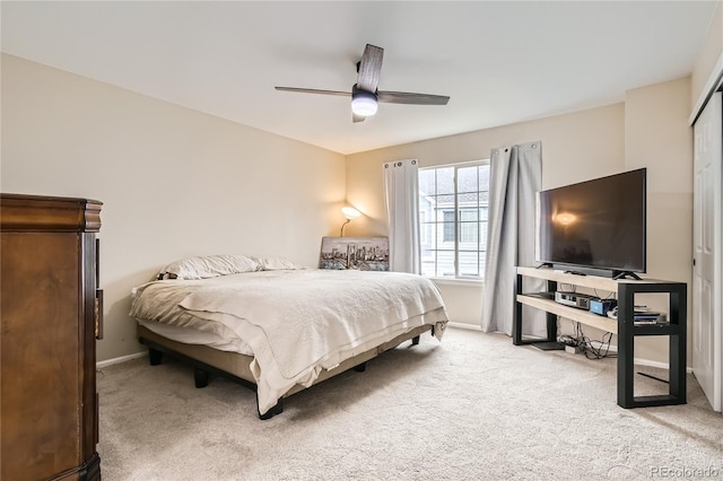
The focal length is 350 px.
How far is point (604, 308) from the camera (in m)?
2.535
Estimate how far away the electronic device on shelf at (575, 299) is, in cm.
288.7
